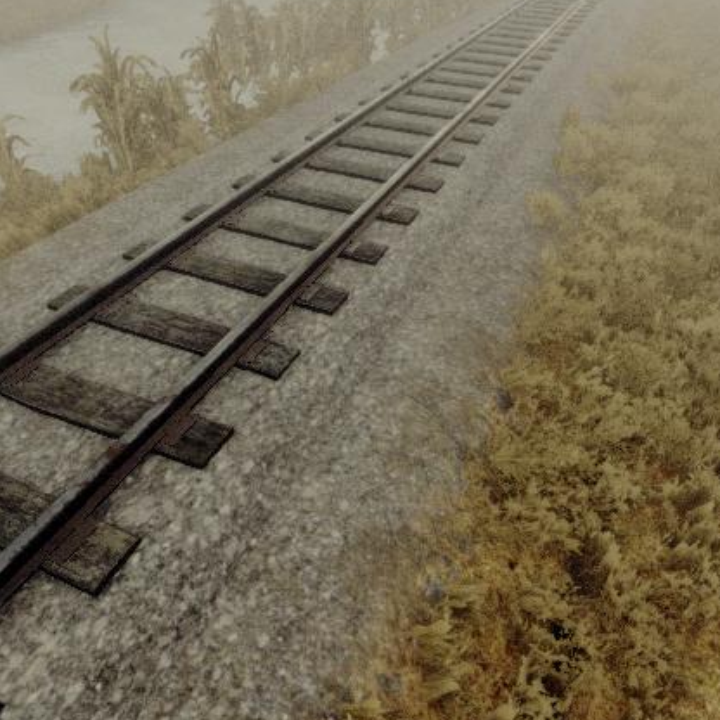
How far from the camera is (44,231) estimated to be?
7248mm

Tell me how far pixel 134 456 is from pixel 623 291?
527 cm

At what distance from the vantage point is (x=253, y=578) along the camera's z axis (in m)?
3.45

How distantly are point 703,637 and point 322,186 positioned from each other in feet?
20.9

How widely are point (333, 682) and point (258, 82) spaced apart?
10.3 metres

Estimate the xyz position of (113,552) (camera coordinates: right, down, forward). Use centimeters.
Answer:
(-147, 116, 338)

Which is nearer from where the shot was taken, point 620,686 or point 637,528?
point 620,686

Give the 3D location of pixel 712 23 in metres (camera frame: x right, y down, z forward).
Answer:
(11.73, -11.17, 18.02)

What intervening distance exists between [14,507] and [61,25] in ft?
67.7

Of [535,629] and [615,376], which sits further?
[615,376]

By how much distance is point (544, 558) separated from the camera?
13.4 feet

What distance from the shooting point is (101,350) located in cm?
492

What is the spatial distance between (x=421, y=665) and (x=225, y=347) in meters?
2.74

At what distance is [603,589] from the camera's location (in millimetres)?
3903

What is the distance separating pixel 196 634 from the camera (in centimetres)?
320

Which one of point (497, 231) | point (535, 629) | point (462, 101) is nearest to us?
point (535, 629)

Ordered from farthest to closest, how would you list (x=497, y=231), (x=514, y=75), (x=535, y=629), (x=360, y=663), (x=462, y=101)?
(x=514, y=75)
(x=462, y=101)
(x=497, y=231)
(x=535, y=629)
(x=360, y=663)

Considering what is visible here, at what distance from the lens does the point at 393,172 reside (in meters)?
7.70

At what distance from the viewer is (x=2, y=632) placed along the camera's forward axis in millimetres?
3091

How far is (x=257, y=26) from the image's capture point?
44.2 ft

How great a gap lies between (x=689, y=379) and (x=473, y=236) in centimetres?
295

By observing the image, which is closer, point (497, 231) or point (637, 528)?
point (637, 528)

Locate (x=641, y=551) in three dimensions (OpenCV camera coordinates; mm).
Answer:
(2162, 1467, 4117)
